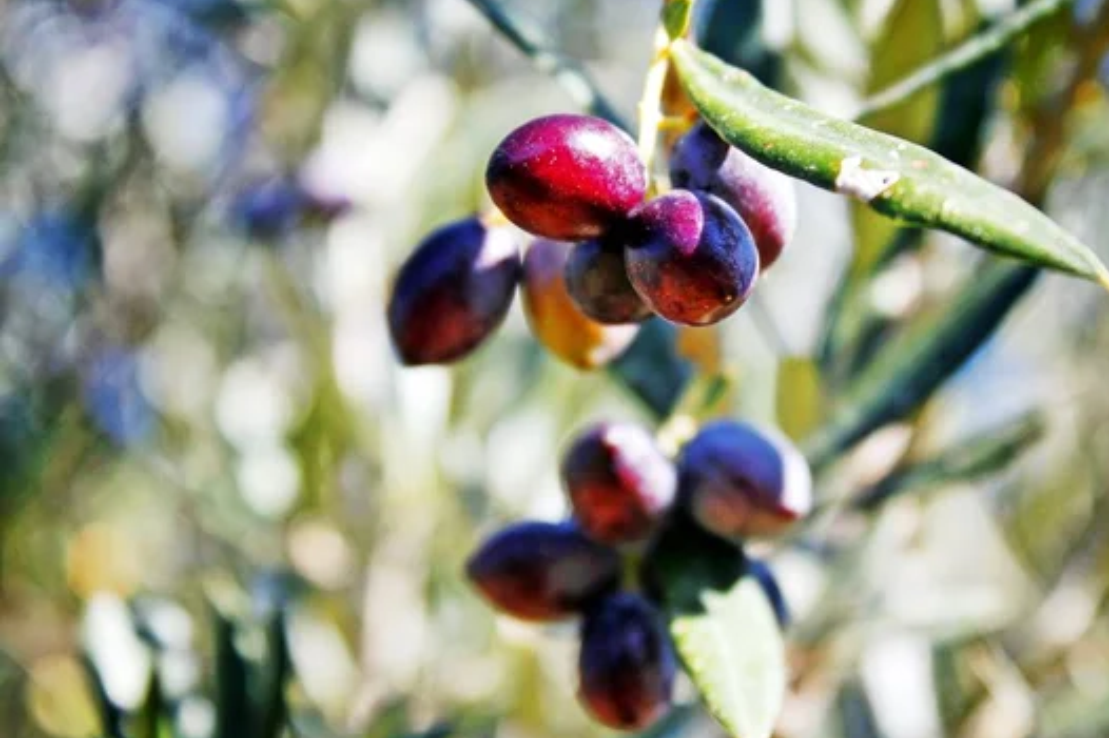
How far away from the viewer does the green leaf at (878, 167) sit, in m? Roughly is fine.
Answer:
0.23 m
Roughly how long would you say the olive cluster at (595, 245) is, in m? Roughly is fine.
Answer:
0.05 m
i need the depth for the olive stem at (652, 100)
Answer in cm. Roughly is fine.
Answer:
26 cm
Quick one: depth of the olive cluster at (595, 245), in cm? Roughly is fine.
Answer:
26 cm
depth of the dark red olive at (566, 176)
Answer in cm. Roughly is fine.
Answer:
25 cm
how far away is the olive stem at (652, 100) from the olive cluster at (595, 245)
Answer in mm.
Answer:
19 mm
